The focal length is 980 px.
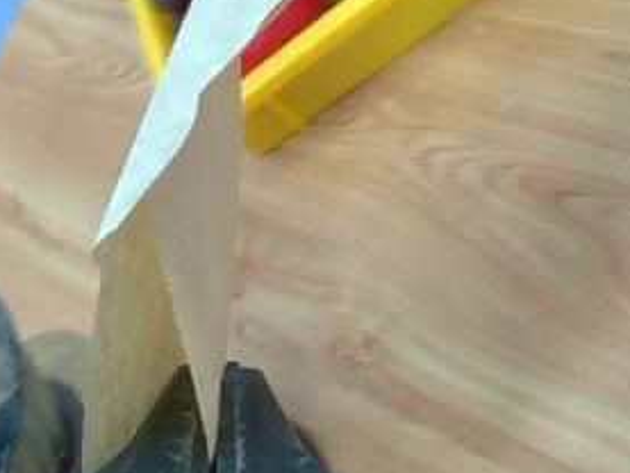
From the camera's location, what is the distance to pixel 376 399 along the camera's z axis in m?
0.455

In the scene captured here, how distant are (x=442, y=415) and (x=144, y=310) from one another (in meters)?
0.351

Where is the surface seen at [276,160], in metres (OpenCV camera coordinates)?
(-0.023, -0.042, 0.540)

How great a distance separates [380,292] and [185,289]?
1.245 feet

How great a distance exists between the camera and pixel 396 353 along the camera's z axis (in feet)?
1.499

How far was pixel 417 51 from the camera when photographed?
0.512 m

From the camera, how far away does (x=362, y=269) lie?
48.3 cm

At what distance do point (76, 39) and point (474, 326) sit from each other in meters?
0.382

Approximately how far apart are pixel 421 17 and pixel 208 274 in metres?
0.410

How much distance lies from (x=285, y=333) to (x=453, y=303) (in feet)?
0.299

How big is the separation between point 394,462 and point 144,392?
1.152ft

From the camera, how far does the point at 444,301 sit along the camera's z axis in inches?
17.85

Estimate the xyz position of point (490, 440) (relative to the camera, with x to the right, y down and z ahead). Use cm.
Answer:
(7.3, 8.6, 41.9)

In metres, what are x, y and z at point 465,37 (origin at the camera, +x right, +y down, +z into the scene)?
(0.073, -0.099, 0.498)

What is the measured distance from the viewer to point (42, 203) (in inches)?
25.08

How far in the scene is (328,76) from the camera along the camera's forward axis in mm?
502

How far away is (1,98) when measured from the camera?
70.6cm

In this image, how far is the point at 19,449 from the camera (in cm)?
29.6
